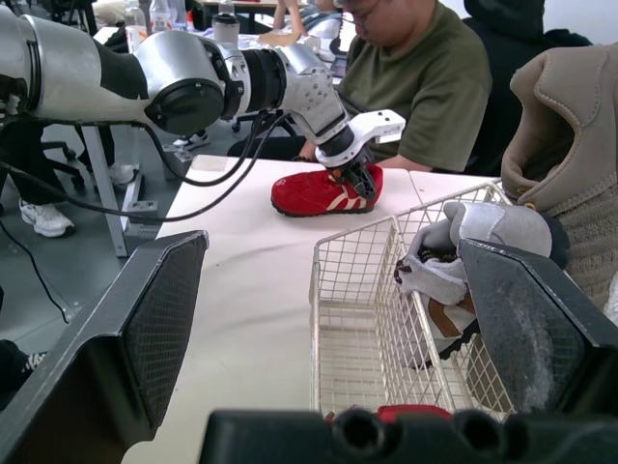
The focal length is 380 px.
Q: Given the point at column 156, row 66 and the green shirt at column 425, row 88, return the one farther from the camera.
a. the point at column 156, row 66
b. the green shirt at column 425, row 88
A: b
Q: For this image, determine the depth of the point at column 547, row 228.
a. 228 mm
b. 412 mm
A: a
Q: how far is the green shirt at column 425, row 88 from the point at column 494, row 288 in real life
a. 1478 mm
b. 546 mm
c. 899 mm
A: c
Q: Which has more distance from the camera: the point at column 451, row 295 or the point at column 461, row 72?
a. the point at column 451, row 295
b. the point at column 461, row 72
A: b
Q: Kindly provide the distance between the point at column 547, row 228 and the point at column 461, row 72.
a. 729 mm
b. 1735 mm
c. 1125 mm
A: a
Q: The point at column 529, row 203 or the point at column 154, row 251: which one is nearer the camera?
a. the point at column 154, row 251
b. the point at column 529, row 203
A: a
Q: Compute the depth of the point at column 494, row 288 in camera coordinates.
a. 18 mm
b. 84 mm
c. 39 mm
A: b
